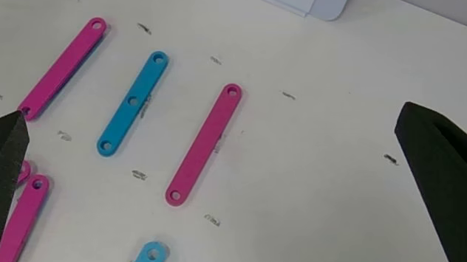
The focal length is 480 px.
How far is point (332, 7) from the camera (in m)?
0.467
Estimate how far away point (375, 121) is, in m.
0.436
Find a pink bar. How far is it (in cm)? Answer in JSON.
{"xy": [228, 100], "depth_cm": 44.8}
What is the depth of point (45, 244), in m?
0.417
